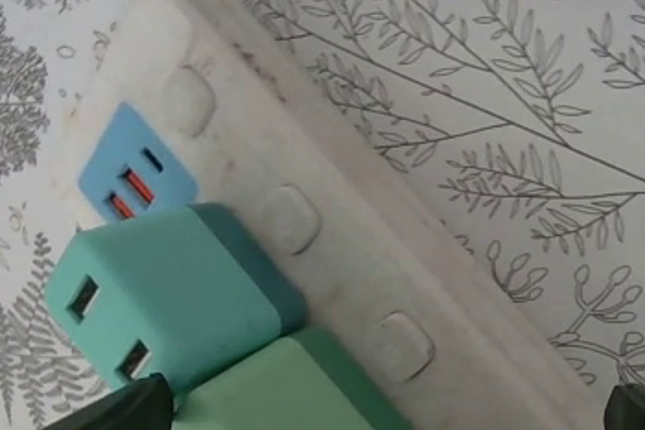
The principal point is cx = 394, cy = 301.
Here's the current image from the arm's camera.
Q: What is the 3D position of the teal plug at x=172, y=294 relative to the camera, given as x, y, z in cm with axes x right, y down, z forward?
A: -4.7, -0.2, 15.3
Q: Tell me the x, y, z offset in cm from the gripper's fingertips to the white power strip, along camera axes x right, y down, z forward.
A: 2.3, 0.1, 1.3
